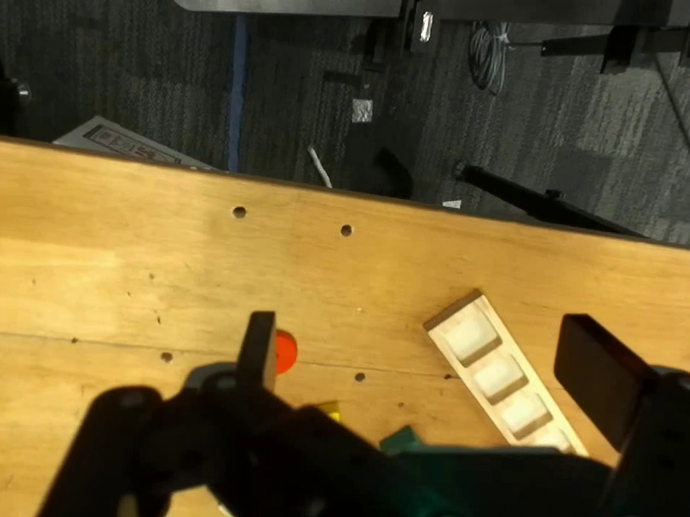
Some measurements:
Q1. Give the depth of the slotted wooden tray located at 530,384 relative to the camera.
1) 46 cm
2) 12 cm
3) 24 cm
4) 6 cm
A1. 1

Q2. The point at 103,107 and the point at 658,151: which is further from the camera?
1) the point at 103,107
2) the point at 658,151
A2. 2

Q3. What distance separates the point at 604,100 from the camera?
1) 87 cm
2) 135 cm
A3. 2

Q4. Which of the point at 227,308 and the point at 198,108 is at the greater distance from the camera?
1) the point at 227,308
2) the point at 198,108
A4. 2

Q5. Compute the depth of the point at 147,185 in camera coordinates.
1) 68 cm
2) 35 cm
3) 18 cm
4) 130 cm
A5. 2

